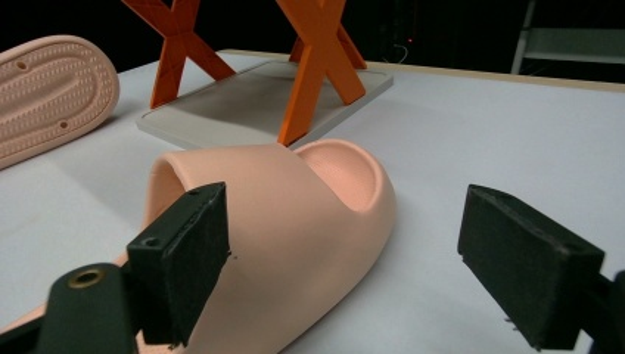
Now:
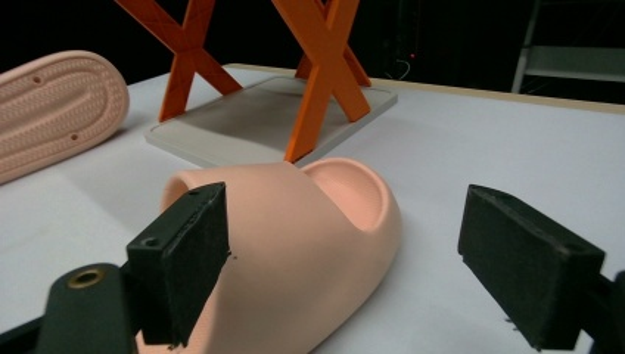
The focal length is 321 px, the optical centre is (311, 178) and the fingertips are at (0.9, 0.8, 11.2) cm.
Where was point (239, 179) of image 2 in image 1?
[231, 163]
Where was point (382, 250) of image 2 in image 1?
[375, 230]
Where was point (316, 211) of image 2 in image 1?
[308, 194]
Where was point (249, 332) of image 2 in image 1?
[242, 319]
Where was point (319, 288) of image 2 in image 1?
[311, 270]
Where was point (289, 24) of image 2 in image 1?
[279, 1]
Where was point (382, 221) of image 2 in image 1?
[376, 202]
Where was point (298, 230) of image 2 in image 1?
[289, 212]
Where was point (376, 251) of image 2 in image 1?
[369, 232]
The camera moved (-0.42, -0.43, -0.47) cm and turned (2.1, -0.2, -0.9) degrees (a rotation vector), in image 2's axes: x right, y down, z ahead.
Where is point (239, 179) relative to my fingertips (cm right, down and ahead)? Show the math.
Match in image 1: (231, 163)
Lens distortion: small, but the point shifts too little to triangulate reliably
Depth by eye ~ 16.1 cm
Right of the camera = (x - centre x) * depth / focal length = (239 - 311) * 16.1 / 321 = -3.6 cm
Down from the camera = (y - centre y) * depth / focal length = (179 - 178) * 16.1 / 321 = 0.1 cm
Offset = (right, down, depth) - fingertips = (-3.6, 0.1, 16.1) - (0.9, 0.8, 11.2) = (-4.5, -0.7, 4.9) cm
If I closed now, would that point be between the fingertips? no
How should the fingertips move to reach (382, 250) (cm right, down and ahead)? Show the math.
Match in image 1: (375, 230)
Lens distortion: small
Without the rotation = (375, 230) rotated by (-2.1, 0.2, 0.9) degrees = (376, 243)
Shift in y = 243 - 250 = -7 px, too small to triangulate
Depth by eye ~ 17.7 cm
Right of the camera = (x - centre x) * depth / focal length = (382 - 311) * 17.7 / 321 = 3.9 cm
Down from the camera = (y - centre y) * depth / focal length = (250 - 178) * 17.7 / 321 = 4.0 cm
Offset = (right, down, depth) - fingertips = (3.9, 4.0, 17.7) - (0.9, 0.8, 11.2) = (3.0, 3.2, 6.5) cm
If I closed now, would that point be between the fingertips? no
